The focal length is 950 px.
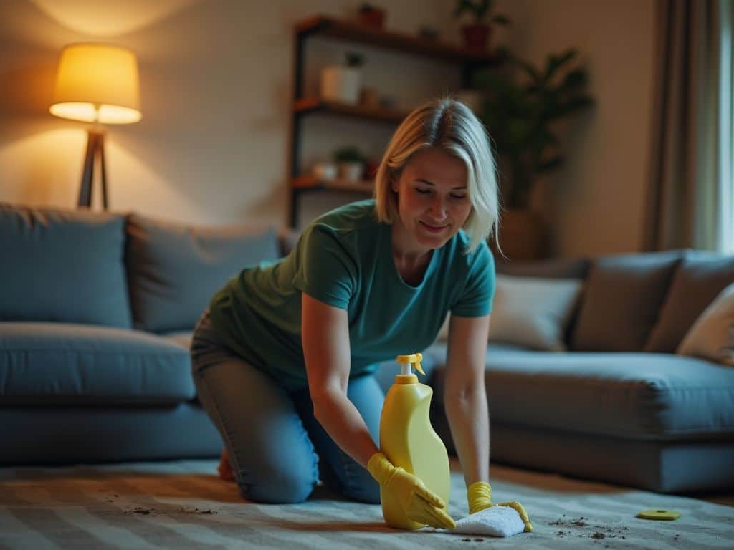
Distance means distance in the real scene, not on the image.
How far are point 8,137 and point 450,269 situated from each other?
245cm

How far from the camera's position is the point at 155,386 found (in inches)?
110

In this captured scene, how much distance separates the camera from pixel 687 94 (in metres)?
3.81

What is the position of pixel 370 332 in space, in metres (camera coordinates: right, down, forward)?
(0.01, 0.12, 2.02)

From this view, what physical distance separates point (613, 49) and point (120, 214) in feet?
7.53

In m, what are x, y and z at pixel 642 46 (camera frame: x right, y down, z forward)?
(1.21, -1.00, 4.13)

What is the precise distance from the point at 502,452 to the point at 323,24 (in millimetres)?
2121

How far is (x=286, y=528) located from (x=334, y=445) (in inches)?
19.7

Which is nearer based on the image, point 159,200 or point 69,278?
point 69,278

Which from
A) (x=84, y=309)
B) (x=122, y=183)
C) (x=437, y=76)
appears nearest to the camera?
(x=84, y=309)

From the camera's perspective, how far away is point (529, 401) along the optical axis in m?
2.81

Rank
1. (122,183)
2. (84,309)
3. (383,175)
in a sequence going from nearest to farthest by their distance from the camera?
(383,175) < (84,309) < (122,183)

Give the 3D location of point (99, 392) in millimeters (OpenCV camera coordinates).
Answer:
(-753, 330, 2720)

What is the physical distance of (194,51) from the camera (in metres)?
4.17

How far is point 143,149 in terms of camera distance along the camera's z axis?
4.04m

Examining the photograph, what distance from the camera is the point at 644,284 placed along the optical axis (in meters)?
3.42

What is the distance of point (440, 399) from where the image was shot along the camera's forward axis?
3.36m

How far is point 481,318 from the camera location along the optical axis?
1.98 metres

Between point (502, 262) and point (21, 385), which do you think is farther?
point (502, 262)

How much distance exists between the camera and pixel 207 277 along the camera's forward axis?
3534mm

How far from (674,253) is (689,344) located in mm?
652

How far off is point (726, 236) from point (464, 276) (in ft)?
6.78
